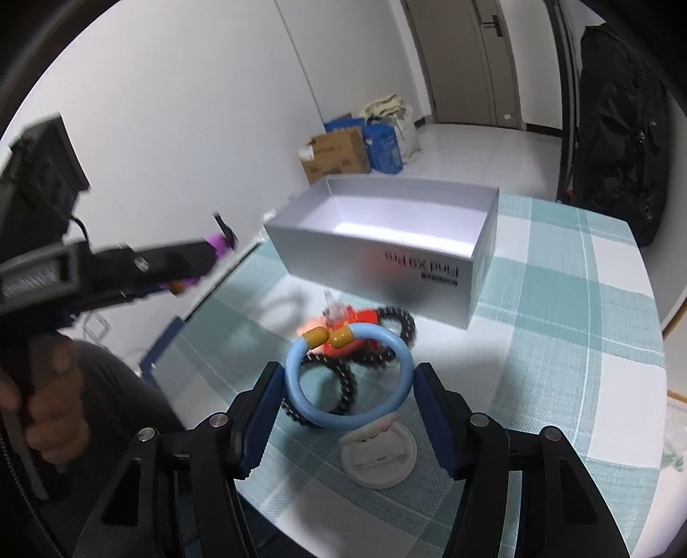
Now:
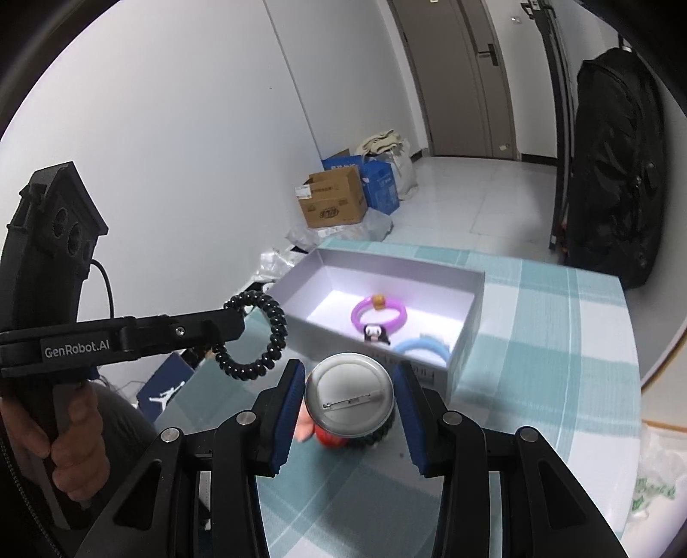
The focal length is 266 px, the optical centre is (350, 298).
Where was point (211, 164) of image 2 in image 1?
[211, 127]
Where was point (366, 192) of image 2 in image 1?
[369, 154]
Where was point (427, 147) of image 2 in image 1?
[430, 114]
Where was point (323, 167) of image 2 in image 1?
[325, 130]
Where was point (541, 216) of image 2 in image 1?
[546, 183]
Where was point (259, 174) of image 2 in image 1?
[261, 136]
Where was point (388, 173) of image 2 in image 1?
[391, 135]
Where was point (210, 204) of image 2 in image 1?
[211, 167]
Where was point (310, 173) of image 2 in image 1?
[312, 135]
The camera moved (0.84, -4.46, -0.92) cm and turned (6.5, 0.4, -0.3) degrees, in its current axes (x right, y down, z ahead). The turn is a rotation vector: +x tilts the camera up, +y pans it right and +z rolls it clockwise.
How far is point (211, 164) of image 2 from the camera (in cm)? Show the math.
Match in image 1: (211, 127)
Lens distortion: too large to triangulate
Estimated depth ≈ 81.4 cm
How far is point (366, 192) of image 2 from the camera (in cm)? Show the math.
Match in image 1: (369, 154)
Lens distortion: too large to triangulate
Estimated depth ≈ 123.1 cm
